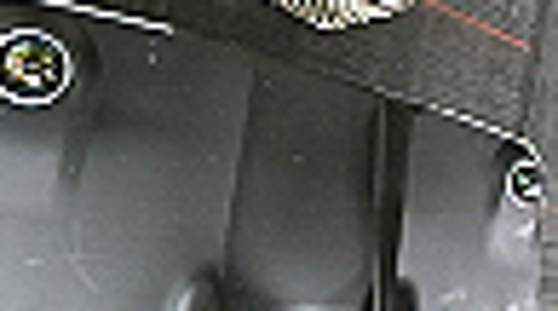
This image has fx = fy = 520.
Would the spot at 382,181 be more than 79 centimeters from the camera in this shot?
no
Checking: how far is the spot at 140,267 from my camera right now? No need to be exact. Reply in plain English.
It's 42 centimeters away.
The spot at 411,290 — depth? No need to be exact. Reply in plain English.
About 54 centimeters from the camera.
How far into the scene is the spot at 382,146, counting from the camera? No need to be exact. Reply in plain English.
Maybe 57 centimeters.
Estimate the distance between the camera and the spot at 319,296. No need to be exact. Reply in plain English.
The camera is 53 centimeters from the spot at 319,296.
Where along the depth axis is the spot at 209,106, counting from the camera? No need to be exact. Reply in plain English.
I'd say 44 centimeters.
